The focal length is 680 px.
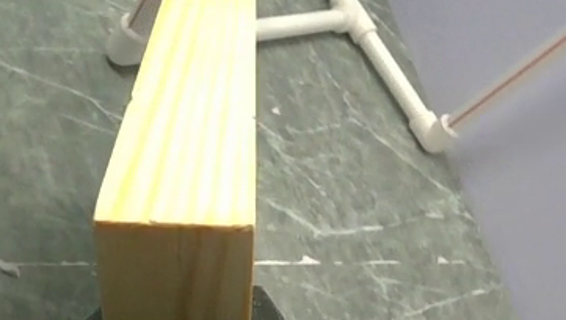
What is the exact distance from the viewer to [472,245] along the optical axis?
833 millimetres

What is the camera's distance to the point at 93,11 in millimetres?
672

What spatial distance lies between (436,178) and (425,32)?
0.22m

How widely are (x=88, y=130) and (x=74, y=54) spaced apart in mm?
85

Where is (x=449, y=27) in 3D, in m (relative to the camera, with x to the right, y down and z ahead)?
(0.215, -0.172, 0.936)

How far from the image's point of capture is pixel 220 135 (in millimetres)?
104

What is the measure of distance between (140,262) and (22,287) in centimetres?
44.0

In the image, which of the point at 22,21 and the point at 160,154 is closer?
the point at 160,154

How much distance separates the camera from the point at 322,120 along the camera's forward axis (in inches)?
31.15

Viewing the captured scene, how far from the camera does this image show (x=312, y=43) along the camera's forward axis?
0.86 metres

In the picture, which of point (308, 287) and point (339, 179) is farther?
point (339, 179)

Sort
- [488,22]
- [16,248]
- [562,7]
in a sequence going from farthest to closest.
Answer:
[488,22] → [562,7] → [16,248]

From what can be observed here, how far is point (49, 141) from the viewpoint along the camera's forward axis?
56.5 cm

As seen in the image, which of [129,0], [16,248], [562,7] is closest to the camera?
[16,248]

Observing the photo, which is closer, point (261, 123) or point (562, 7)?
point (261, 123)

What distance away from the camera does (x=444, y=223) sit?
0.82 m

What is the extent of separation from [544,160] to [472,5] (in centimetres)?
22.9

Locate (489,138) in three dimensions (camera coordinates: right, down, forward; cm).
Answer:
(25.1, -2.4, 86.7)

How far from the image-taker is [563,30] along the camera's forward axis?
0.72 m

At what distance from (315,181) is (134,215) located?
2.116ft

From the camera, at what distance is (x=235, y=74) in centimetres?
11.7

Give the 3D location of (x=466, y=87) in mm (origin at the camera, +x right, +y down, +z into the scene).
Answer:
(230, -91, 903)

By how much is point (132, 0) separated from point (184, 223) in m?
0.66
